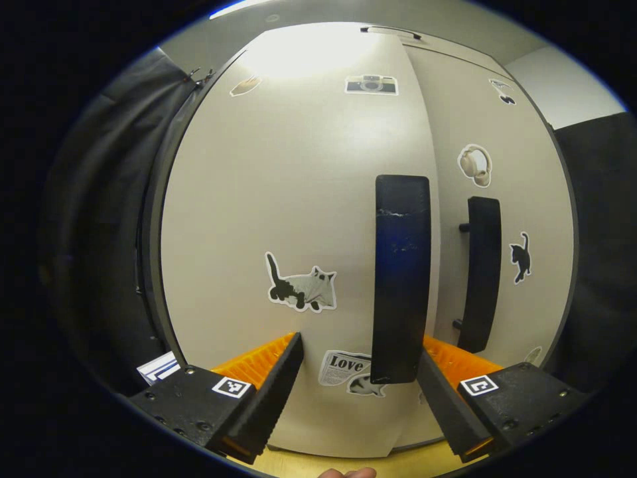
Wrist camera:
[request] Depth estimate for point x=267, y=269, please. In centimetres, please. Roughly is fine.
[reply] Roughly 16 centimetres.
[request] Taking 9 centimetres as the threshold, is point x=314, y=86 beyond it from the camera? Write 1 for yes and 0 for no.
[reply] 1
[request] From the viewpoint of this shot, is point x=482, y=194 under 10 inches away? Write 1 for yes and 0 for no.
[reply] 1
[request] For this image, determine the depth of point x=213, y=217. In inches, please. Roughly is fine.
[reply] Roughly 7 inches.
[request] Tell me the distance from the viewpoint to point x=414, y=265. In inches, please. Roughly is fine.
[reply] Roughly 4 inches.
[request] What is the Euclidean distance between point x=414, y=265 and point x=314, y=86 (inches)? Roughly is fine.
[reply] Roughly 9 inches.
